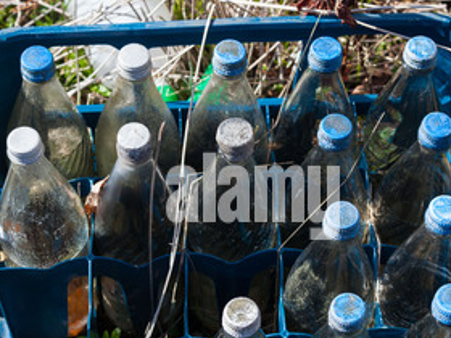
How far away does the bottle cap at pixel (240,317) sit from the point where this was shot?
36.6 inches
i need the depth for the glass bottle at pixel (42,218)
40.2 inches
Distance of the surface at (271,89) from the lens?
53.3 inches
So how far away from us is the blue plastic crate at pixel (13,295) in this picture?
40.9 inches
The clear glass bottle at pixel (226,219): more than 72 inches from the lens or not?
no
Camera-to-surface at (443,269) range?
40.5 inches
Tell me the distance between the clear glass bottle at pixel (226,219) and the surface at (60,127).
6.4 inches
